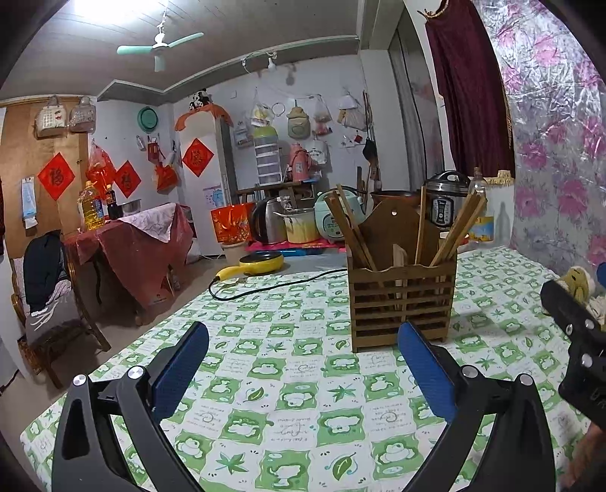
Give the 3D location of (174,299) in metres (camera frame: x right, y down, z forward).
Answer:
(-1.069, 0.340, 1.691)

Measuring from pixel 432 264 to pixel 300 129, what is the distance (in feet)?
7.824

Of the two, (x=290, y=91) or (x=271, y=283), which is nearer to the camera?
(x=271, y=283)

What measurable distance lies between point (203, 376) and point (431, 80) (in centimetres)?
173.2

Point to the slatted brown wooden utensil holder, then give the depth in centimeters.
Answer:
(402, 303), 27.1 centimeters

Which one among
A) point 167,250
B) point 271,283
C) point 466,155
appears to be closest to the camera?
point 271,283

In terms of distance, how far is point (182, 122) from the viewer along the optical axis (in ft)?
6.775

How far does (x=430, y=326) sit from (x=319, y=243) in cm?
79.0

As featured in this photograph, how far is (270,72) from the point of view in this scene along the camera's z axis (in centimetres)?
203.1

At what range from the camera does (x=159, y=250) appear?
1495 mm

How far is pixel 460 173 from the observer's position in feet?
2.703

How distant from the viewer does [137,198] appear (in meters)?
2.150

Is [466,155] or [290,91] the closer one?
[466,155]

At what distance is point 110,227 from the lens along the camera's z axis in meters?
1.044

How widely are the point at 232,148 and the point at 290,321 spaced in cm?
257.1

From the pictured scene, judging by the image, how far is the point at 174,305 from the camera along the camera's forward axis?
1.592 metres

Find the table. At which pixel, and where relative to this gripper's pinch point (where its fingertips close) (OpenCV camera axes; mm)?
[303,382], offset (-1, 112, 117)

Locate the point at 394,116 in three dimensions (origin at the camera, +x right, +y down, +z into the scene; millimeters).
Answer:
(891, -1402, 1874)

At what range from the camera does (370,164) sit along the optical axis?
220.3cm
